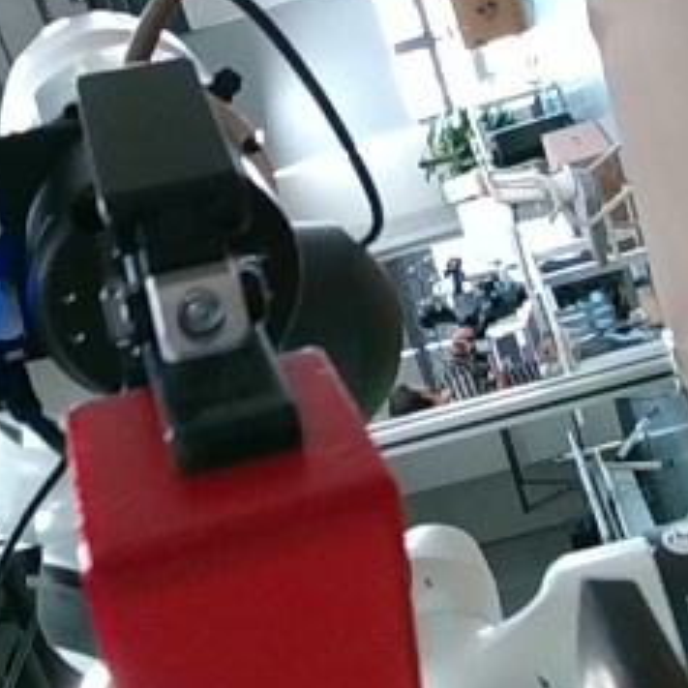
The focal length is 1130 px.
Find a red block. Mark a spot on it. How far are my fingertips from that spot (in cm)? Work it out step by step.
Where the fingertips would meet: pixel (258, 602), depth: about 16.4 cm
Red block: pixel (245, 582), depth: about 20.0 cm
Forward = object depth - fingertip depth = 20.0 - 16.4 = 3.6 cm
Right of the fingertips: about -0.5 cm
Down from the fingertips: about 1.0 cm
Total distance = sqrt(forward^2 + right^2 + down^2) = sqrt(3.6^2 + (-0.5)^2 + 1.0^2) = 3.8 cm
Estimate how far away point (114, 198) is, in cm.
23.9
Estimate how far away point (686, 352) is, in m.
1.434
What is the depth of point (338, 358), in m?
0.368
